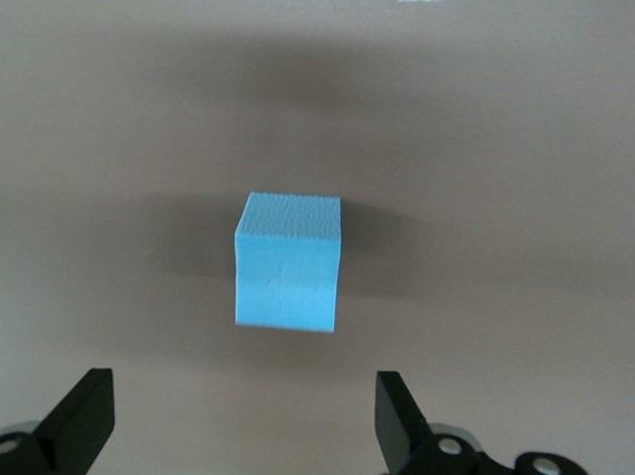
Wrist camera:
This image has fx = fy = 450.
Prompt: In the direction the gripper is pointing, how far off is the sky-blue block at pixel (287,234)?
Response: 0.092 metres.

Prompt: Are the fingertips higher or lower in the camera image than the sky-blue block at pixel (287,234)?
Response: Lower.

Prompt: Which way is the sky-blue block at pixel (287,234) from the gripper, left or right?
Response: Right.

